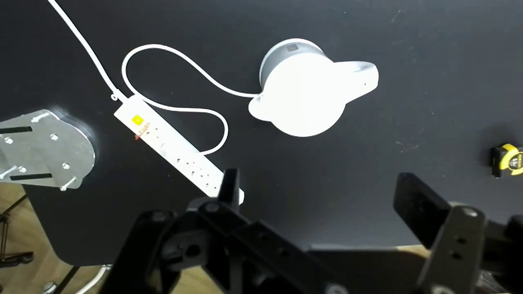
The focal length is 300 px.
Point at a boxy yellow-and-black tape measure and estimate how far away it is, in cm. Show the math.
Position in the image: (508, 161)
Edges: (506, 143), (506, 170)
Span in the image = 170 - 143 = 27 px
True span ≈ 5.7 cm
Depth = focal length × true span / span in the image = 300 × 5.7 / 27 = 63.3 cm
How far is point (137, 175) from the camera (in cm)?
68.8
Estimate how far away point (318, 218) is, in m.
0.736
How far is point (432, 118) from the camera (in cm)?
62.8
